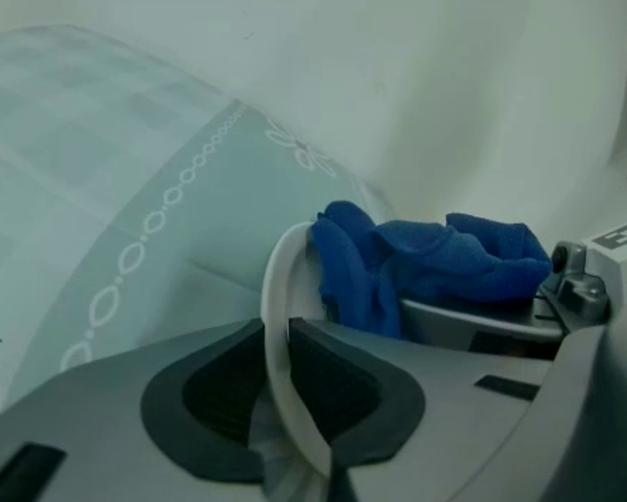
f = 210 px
Between the surface at (273, 119) and the surface at (234, 99), which is further from where the shot was taken? surface at (273, 119)
So how far away from us is the surface at (263, 228) in this picture in centimetres? Number only. 16.3
Find the distance between the surface at (112, 267) and the camera. Report lengths in centimetres. Number only. 7.4
From where this photo was taken, how far away is the surface at (302, 23) in centimetres? Number only. 22.1
What distance is the surface at (273, 222) from the camera at in centimetres? Number only. 17.5
distance camera the surface at (204, 137)
Report lengths in centimetres. Number only. 17.6
